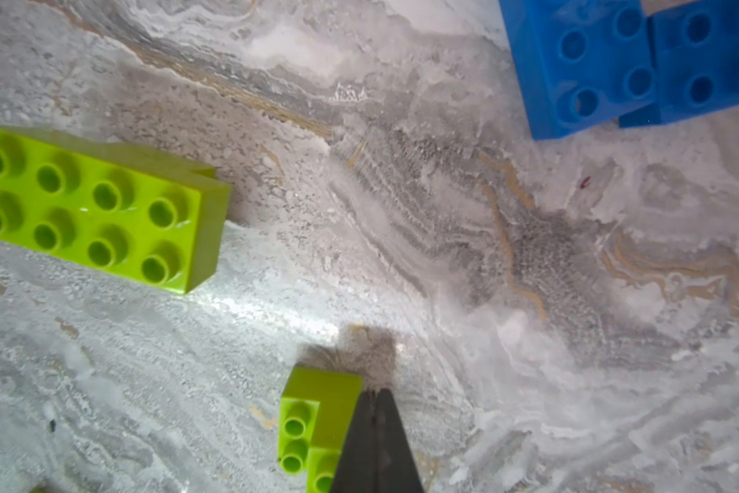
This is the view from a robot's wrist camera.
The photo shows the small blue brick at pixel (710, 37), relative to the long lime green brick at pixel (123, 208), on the right.
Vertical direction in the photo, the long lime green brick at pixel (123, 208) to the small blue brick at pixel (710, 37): up.
